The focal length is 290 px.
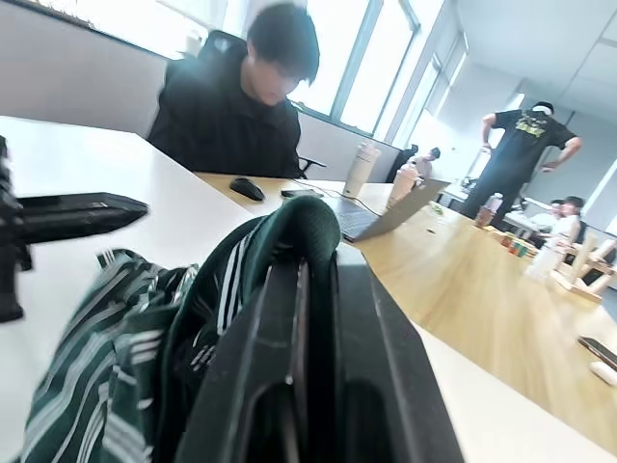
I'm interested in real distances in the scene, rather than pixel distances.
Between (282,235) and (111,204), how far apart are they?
0.679 feet

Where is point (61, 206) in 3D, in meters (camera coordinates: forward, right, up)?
(0.208, -0.177, 0.027)

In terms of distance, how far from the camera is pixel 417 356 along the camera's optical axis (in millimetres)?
58

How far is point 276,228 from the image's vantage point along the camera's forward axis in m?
0.081

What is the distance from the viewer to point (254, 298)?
6.8 cm

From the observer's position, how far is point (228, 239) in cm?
9.6

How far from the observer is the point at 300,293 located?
2.72 inches

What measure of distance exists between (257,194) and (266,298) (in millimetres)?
801

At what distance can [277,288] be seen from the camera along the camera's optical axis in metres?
0.070

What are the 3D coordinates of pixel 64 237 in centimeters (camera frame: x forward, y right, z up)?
(20.7, -17.4, 0.5)

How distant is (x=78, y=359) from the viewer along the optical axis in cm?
16.8

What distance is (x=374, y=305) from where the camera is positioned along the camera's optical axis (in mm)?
65

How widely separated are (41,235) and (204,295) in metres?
0.173

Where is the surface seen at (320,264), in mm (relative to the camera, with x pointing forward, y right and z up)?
(81, 3, -5)

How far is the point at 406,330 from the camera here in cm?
6.2
